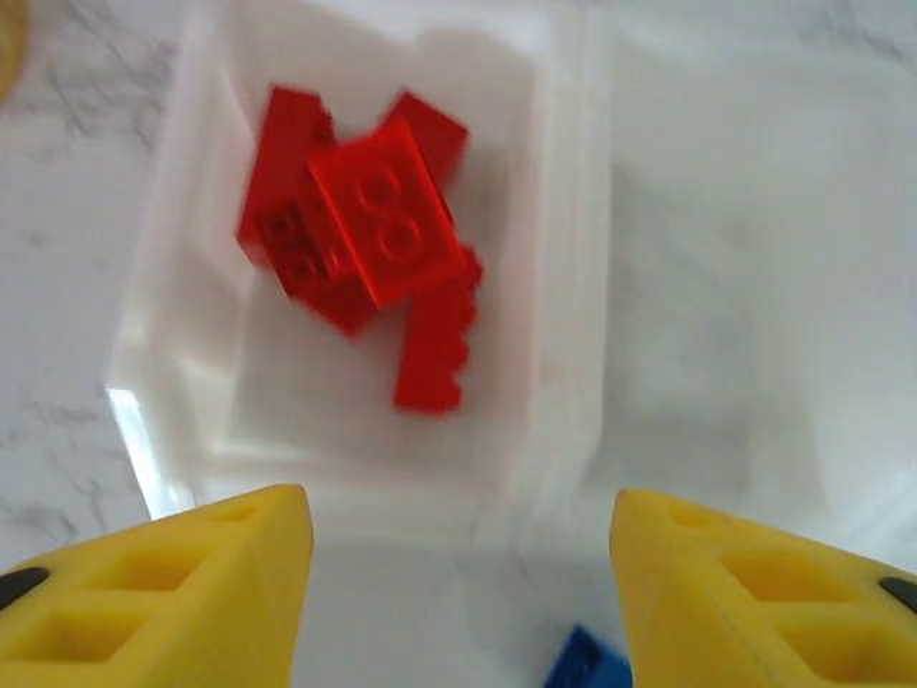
In the end effector frame, the vertical misalignment between the approach axis and the red lego @ [440, 136] is 0.03 m up.
Aiming the tool tip at the blue lego @ [588, 665] without moving forward requires 0.05 m to the right and 0.13 m down.
